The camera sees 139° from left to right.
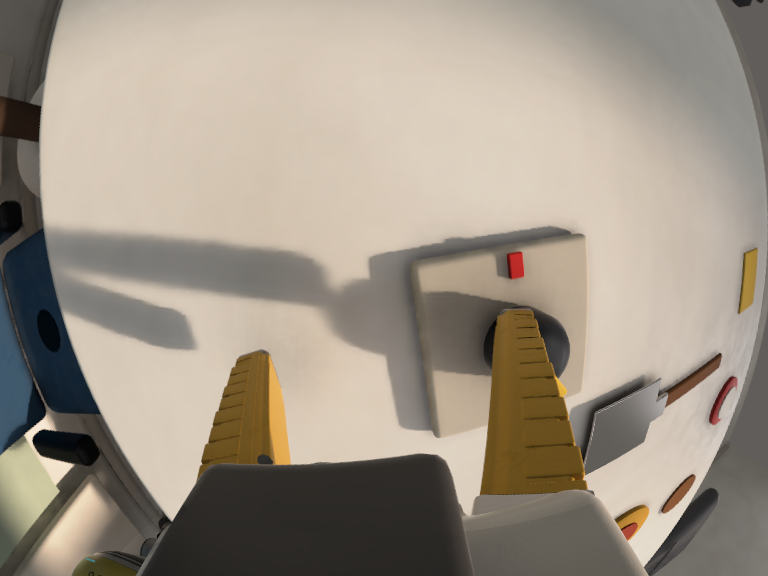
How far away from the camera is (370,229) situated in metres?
0.184

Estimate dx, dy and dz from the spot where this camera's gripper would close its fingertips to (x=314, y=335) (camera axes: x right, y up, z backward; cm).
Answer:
(-4.4, 0.6, -2.9)

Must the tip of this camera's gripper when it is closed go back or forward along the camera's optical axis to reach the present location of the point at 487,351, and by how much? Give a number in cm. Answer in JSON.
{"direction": "forward", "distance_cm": 2.2}

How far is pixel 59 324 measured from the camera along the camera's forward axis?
40.2 cm

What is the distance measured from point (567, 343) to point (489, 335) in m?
0.050

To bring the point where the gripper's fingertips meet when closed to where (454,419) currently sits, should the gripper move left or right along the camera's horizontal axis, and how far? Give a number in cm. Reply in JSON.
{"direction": "right", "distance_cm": 4.9}

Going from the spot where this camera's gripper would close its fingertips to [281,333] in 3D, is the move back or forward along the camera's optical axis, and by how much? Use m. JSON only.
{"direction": "forward", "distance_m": 0.027}

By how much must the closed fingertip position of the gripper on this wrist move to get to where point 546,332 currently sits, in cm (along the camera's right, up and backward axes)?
(9.1, 1.1, 0.4)

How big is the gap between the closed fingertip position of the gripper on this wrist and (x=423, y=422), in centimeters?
8.5

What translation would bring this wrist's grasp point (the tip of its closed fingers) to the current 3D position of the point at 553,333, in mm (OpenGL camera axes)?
(97, 10, 4)

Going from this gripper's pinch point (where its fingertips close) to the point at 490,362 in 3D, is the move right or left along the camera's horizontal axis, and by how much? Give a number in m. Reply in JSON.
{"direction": "right", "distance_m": 0.065}

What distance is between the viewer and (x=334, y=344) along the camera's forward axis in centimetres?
19.7

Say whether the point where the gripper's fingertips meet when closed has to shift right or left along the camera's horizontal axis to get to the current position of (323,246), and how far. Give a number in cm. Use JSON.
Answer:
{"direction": "left", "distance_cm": 3.6}

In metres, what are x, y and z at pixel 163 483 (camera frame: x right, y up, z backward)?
(-0.214, -0.190, -0.213)

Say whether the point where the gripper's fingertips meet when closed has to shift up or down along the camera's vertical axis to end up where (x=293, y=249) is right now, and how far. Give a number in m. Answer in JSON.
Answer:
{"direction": "up", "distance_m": 0.059}

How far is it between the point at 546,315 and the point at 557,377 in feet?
0.133

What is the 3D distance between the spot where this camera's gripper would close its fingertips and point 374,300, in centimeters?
4.0

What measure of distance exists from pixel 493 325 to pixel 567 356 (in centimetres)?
5.2

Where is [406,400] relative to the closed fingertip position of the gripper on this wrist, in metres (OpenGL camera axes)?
(0.015, -0.042, -0.045)

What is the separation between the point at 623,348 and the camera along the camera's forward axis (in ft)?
0.735
